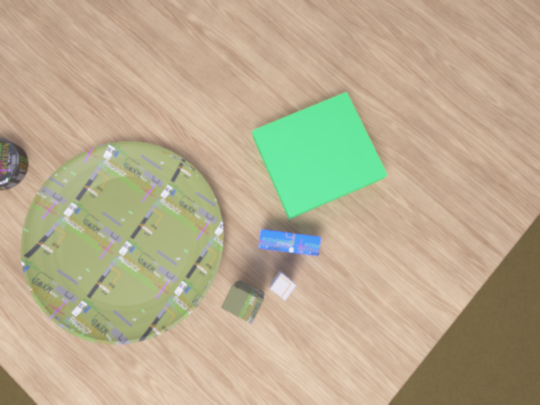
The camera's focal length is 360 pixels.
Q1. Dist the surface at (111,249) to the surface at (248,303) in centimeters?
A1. 21 centimeters

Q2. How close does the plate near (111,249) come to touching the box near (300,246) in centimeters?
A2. 4 centimeters

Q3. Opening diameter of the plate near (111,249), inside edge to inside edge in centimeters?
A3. 25 centimeters

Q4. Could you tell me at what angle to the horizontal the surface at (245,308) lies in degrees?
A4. 0 deg

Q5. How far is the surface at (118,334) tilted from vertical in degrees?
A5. 62 deg

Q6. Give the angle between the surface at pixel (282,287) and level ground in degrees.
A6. 0 deg

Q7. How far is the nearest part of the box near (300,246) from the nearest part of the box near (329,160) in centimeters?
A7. 2 centimeters

